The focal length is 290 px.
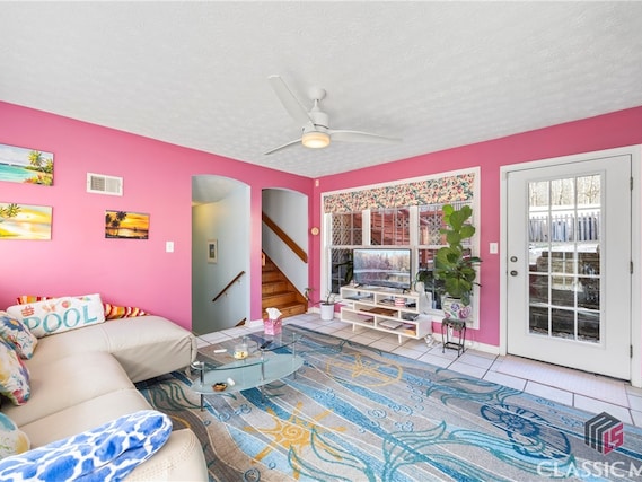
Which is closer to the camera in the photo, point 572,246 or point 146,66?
point 146,66

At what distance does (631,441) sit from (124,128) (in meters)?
4.94

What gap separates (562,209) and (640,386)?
66.2 inches

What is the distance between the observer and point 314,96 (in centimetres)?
227

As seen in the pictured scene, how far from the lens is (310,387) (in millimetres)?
2518

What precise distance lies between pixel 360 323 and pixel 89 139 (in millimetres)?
3821

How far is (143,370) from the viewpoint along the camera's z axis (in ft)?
7.88

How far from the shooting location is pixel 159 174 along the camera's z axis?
11.2ft

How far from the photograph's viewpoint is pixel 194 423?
2021mm

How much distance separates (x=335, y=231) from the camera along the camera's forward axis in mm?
5135

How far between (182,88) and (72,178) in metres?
1.60

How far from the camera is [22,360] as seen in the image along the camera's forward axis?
1821mm

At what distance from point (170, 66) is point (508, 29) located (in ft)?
6.96

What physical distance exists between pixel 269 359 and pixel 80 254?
7.24ft

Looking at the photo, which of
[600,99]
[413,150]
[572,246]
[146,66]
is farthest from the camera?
[413,150]

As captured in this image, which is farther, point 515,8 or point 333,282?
point 333,282

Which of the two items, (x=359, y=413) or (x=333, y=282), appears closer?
(x=359, y=413)

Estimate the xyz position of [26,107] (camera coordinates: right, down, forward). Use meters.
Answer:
(-2.68, -1.21, 2.58)

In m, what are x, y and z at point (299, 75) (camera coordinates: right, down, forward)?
(-0.15, -1.18, 2.04)

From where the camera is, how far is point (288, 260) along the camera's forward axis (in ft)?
18.9

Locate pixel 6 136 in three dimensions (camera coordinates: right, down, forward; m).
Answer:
(-2.78, -0.93, 2.49)

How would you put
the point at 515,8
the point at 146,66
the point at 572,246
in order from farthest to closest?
the point at 572,246, the point at 146,66, the point at 515,8

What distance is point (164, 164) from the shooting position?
344 cm
